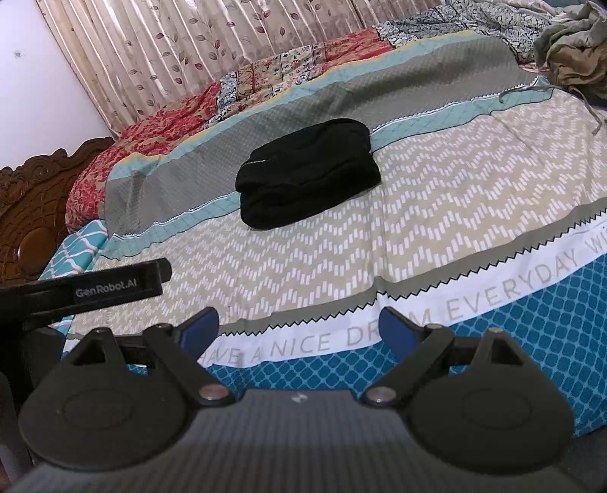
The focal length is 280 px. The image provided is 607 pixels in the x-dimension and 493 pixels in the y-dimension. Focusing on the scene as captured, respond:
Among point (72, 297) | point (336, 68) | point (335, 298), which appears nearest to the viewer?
point (72, 297)

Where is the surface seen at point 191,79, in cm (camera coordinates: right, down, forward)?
(-55.2, -84.5, 121.6)

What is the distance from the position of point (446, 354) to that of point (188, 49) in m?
1.565

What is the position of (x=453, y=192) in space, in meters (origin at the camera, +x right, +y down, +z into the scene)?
(0.180, -0.058, 0.289)

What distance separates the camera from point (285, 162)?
45.5 centimetres

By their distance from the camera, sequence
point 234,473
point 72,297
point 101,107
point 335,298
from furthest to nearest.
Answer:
point 101,107, point 335,298, point 72,297, point 234,473

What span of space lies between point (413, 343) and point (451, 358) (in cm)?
1.8

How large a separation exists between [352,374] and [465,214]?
0.197 meters

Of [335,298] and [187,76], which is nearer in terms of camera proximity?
[335,298]

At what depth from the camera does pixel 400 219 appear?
0.308 meters

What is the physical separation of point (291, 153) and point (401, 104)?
28.1 centimetres

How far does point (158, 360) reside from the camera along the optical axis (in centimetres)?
6.8

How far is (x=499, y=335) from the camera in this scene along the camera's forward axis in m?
0.071

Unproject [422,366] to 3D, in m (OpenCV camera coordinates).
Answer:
(0.033, 0.033, 0.065)

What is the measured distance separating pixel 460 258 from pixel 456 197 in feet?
0.293

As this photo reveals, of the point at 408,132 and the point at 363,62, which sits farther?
the point at 363,62

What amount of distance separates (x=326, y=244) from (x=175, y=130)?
3.131 ft

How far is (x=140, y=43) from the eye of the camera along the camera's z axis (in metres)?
1.054

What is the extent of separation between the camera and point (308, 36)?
1104 mm

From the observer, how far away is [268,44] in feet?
3.660

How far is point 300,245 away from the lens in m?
0.376

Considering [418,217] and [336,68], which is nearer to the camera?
[418,217]

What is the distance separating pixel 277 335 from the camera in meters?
0.280
